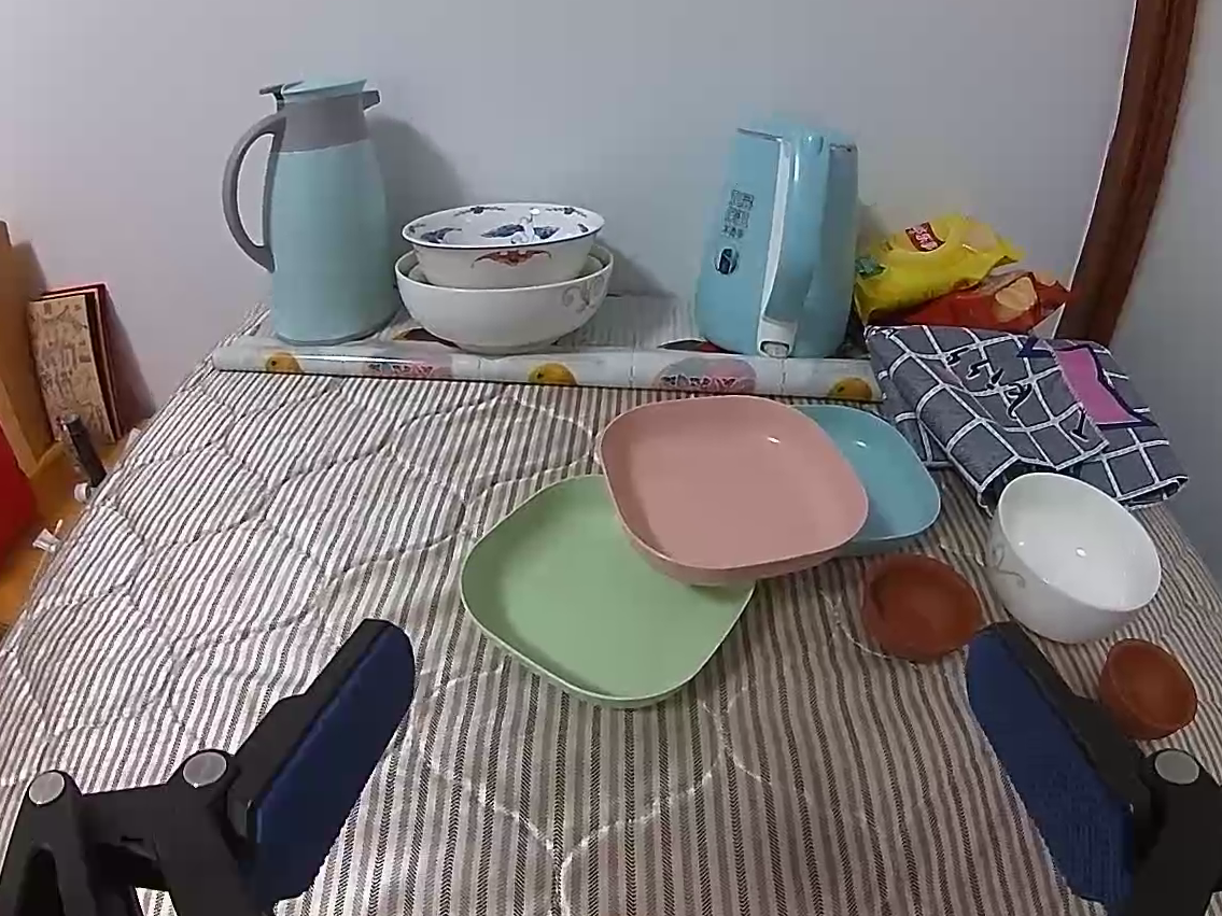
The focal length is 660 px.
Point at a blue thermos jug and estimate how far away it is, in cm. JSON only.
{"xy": [784, 230], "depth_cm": 47.1}
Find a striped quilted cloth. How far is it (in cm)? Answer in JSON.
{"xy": [789, 872], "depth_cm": 24.4}
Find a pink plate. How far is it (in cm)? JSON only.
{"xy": [730, 488], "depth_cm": 39.8}
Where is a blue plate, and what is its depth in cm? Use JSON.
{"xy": [903, 493], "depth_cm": 44.3}
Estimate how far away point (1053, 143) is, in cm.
63.3
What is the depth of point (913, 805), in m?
0.272
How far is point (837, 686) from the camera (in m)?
0.331
